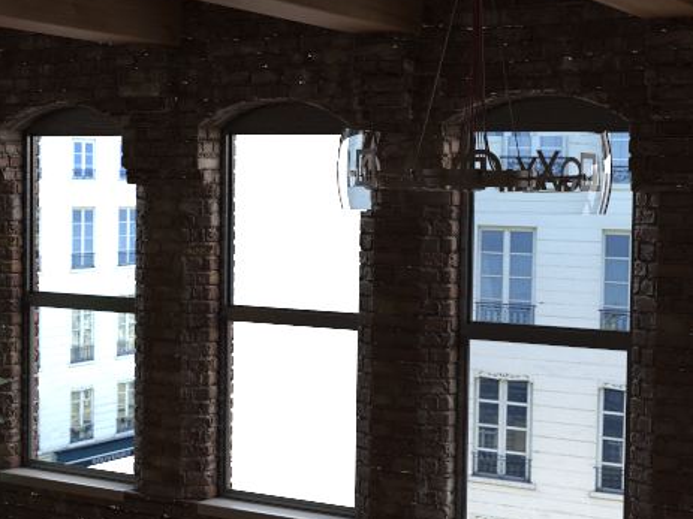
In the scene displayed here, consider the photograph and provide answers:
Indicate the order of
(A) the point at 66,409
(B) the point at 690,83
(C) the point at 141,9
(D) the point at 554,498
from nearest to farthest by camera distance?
(B) the point at 690,83 → (D) the point at 554,498 → (C) the point at 141,9 → (A) the point at 66,409

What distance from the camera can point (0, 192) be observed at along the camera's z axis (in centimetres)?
798

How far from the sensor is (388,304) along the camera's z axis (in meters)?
6.52

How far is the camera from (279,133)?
7.06m

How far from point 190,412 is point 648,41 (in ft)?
10.6

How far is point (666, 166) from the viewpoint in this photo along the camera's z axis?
568cm

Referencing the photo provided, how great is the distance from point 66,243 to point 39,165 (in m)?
0.50

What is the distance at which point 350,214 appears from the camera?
22.5ft

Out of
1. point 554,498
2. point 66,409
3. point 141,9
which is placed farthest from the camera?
point 66,409

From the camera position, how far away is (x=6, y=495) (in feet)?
26.2

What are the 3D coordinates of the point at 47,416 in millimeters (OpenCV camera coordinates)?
(-1765, 930, 8022)

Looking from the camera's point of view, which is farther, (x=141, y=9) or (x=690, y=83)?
(x=141, y=9)

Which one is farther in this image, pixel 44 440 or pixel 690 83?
pixel 44 440

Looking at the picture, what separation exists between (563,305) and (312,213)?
4.91ft

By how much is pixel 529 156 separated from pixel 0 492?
550cm

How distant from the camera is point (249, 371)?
23.6 feet

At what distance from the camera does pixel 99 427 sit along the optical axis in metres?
7.80

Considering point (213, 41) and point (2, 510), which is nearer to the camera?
point (213, 41)

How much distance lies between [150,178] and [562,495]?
281 cm

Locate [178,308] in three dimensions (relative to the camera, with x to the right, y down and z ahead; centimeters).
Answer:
(-90, 27, 723)

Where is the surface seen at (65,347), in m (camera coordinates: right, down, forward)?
(-1.64, 0.52, 7.92)

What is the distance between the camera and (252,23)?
686 cm

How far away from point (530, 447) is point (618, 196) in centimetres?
128
